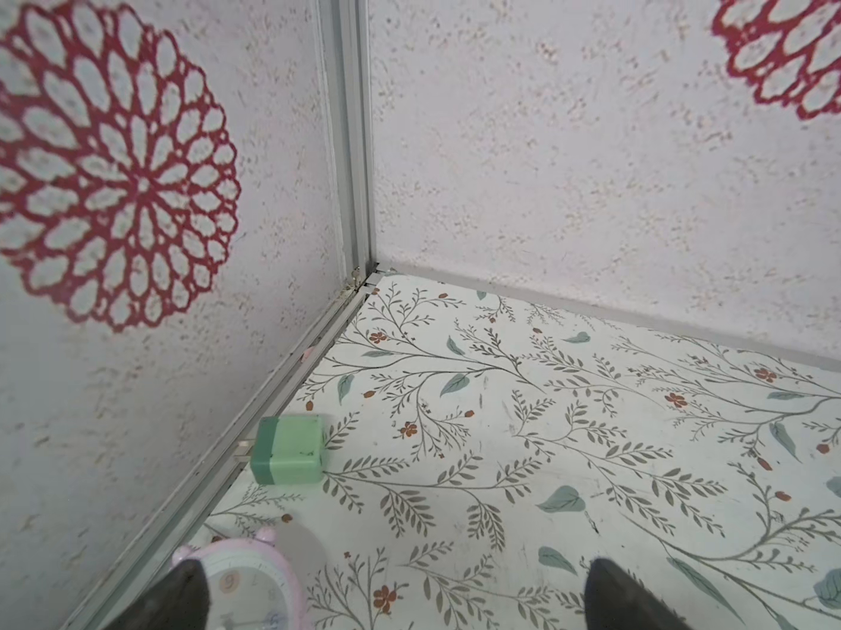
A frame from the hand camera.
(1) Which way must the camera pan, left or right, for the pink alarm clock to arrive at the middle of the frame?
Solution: left
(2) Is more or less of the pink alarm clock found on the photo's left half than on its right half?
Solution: more
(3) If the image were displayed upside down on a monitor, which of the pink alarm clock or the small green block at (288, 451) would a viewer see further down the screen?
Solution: the small green block
